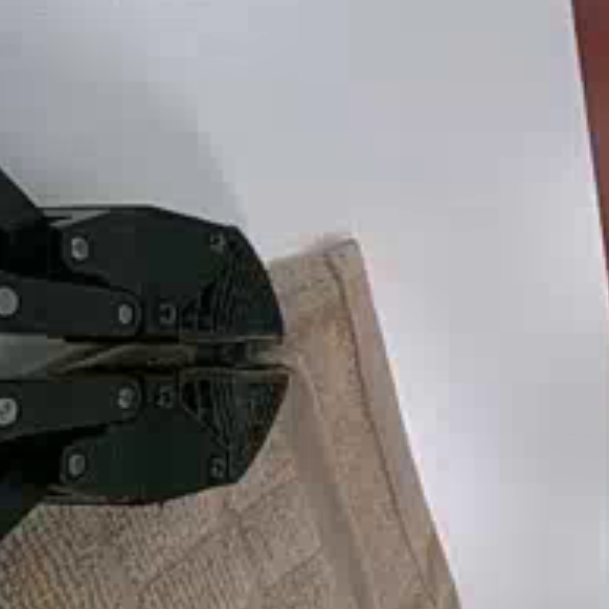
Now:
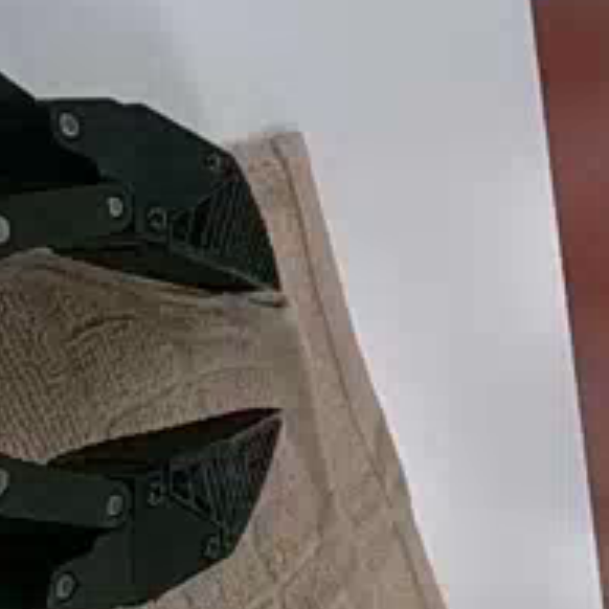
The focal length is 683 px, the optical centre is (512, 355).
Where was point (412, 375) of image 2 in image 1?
[448, 455]
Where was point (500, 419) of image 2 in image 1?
[547, 484]
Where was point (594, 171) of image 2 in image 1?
out of view
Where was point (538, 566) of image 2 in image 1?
out of view
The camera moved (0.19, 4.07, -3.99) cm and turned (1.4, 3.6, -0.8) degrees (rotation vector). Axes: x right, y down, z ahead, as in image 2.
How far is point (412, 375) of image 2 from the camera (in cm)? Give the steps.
Match in image 1: (448, 455)
Lens distortion: small
Without the rotation = (448, 455) rotated by (-1.4, -3.6, 0.8) degrees = (403, 472)
Disparity in y = 472 - 375 = 97 px
Pixels from centre = 472 - 355 = 117 px
Depth = (focal length * move down - pixels from centre * move ahead) / disparity = (683 * 4.07 - 117 * (-3.99)) / 97 = (2779.81 - (-466.83)) / 97 = 3246.64 / 97 = 33.5 cm
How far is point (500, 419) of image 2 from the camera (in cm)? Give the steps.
Match in image 1: (547, 484)
Lens distortion: small
Without the rotation = (547, 484) rotated by (-1.4, -3.6, 0.8) degrees = (502, 501)
Disparity in y = 501 - 419 = 82 px
Pixels from centre = 501 - 355 = 146 px
Depth = (focal length * move down - pixels from centre * move ahead) / disparity = (683 * 4.07 - 146 * (-3.99)) / 82 = (2779.81 - (-582.54)) / 82 = 3362.35 / 82 = 41.0 cm
